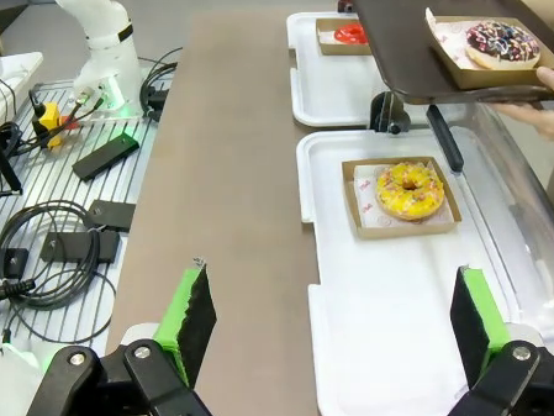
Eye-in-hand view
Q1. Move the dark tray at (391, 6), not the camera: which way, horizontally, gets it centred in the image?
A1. Left

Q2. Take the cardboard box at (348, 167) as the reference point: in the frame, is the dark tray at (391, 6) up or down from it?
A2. Up

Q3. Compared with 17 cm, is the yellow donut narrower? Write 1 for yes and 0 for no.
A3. 1

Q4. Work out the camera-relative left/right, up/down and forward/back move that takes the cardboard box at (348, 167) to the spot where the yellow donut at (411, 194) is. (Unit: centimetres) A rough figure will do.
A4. Right 8 cm, down 4 cm, back 5 cm

